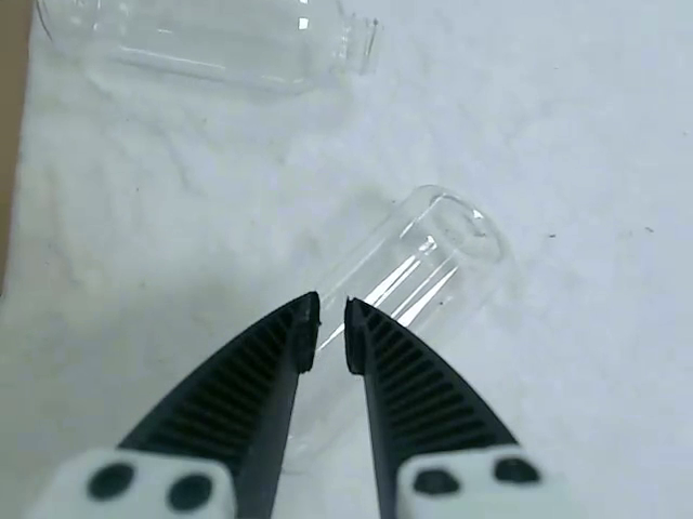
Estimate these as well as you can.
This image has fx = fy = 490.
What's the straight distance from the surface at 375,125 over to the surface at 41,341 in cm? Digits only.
14.3
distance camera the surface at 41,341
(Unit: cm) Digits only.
16.8
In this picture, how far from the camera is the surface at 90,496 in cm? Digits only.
7.0
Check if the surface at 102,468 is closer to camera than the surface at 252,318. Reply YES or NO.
YES.
